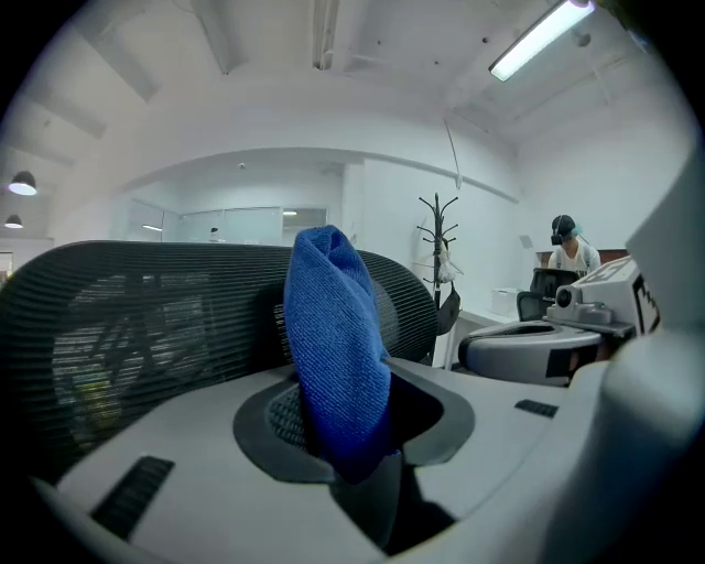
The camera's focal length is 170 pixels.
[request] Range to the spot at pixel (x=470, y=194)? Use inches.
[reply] Roughly 59.5 in
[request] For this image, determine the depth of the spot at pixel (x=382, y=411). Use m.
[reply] Roughly 0.067 m
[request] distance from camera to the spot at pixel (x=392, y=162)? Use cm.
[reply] Roughly 134.8 cm
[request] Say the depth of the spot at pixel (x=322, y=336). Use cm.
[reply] Roughly 7.3 cm
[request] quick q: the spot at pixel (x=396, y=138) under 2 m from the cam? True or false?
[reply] True
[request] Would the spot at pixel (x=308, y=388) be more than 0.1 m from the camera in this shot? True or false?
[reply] False
